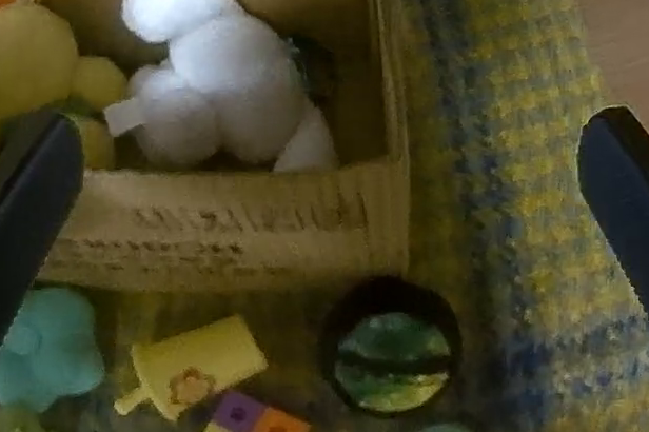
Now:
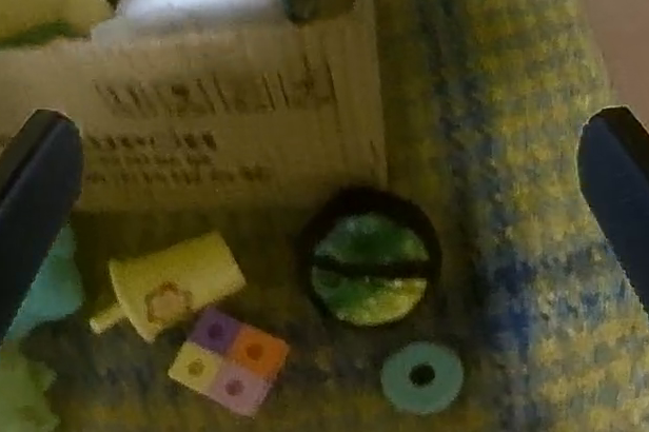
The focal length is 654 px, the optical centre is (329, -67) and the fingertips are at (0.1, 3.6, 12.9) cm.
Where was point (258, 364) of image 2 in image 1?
out of view
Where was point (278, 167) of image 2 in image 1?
[301, 264]
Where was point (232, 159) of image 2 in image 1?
[256, 259]
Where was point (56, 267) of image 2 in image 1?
[75, 341]
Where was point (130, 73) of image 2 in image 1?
[157, 201]
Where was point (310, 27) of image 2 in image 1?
[344, 160]
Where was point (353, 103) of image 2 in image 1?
[384, 225]
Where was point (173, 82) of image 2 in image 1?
[202, 209]
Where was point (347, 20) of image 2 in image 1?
[383, 163]
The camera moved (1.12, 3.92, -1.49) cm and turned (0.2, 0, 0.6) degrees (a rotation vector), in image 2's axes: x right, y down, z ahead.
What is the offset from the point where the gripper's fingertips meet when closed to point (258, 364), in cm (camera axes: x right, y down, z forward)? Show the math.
In image 1: out of view, so can't triangulate
Depth ~ 22.9 cm
Right of the camera ~ -3.0 cm
Down from the camera ~ 18.1 cm
Offset = (right, down, depth) - fingertips = (-3.0, 18.1, 22.9) - (0.1, 3.6, 12.9) = (-3.1, 14.5, 10.0) cm
Is that point where the fingertips would close? no
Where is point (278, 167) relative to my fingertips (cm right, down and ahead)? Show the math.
In image 1: (301, 264)
Lens distortion: too large to triangulate
Depth ~ 25.0 cm
Right of the camera ~ -2.1 cm
Down from the camera ~ 9.4 cm
Offset = (right, down, depth) - fingertips = (-2.1, 9.4, 25.0) - (0.1, 3.6, 12.9) = (-2.2, 5.8, 12.1) cm
Is that point where the fingertips would close? no
